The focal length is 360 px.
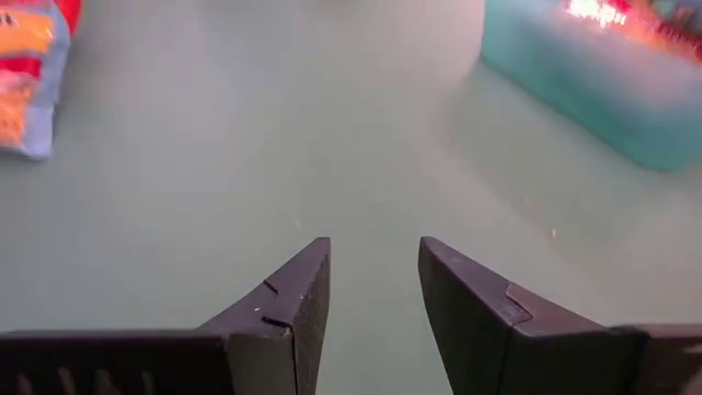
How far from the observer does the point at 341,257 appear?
0.665ft

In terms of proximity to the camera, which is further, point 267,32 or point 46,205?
point 267,32

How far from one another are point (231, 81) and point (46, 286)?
19.8 cm

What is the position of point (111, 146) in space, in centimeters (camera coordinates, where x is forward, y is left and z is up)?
(26.6, 17.8, 3.9)

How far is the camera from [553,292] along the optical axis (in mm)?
184

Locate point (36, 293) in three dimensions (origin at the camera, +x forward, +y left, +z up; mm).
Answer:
(197, 173, -53)

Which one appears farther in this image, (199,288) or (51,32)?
(51,32)

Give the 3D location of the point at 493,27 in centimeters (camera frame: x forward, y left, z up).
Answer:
(27.8, -11.2, 13.3)

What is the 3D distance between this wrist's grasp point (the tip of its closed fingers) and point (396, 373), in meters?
0.084

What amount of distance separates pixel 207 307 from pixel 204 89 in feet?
0.643

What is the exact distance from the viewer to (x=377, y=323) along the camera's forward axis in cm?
18.0

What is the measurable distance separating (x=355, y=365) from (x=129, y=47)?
1.205 ft

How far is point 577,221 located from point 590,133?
3.19 inches

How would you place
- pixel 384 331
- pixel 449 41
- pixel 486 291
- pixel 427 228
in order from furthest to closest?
pixel 449 41 > pixel 427 228 > pixel 384 331 > pixel 486 291

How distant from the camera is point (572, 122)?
0.847 feet

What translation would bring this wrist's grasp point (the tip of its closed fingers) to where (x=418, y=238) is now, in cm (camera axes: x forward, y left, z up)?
(9.8, -2.9, -0.5)

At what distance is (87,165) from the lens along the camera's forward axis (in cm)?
25.5

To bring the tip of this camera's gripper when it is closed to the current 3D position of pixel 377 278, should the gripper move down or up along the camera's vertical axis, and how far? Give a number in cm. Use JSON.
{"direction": "down", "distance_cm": 2.4}

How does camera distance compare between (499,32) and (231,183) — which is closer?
(231,183)

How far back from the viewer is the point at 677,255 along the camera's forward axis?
193 mm

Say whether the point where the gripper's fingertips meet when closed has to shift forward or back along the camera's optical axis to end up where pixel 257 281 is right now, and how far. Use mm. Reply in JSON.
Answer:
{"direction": "forward", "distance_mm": 87}

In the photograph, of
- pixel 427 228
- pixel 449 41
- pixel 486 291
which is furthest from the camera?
pixel 449 41

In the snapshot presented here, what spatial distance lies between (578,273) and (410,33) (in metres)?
0.257

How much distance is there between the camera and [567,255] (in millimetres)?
196

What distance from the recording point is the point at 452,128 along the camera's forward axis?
0.854 feet

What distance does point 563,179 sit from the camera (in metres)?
0.228

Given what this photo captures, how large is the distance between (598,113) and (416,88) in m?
0.128
